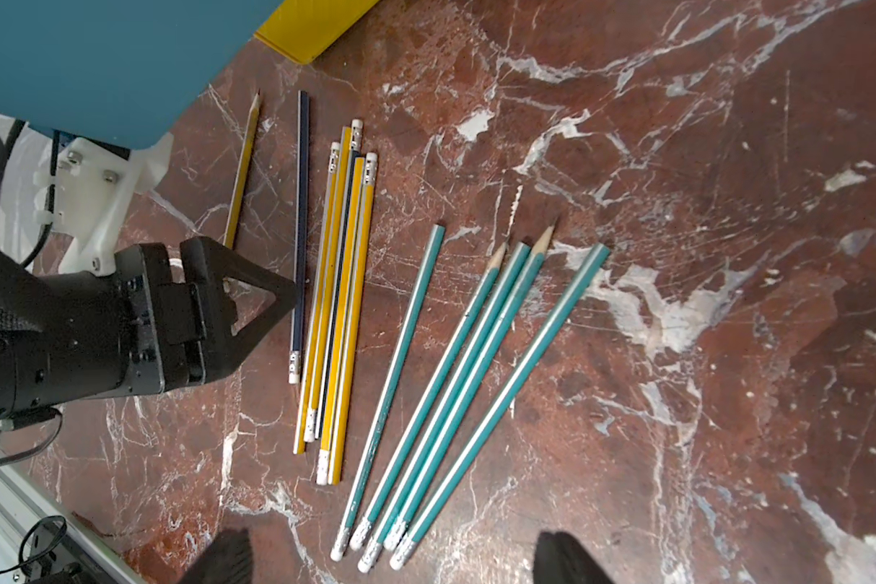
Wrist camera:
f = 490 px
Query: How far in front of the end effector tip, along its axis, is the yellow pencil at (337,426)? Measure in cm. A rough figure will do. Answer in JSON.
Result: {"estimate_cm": 16}
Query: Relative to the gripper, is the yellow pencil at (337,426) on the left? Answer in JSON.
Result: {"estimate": true}
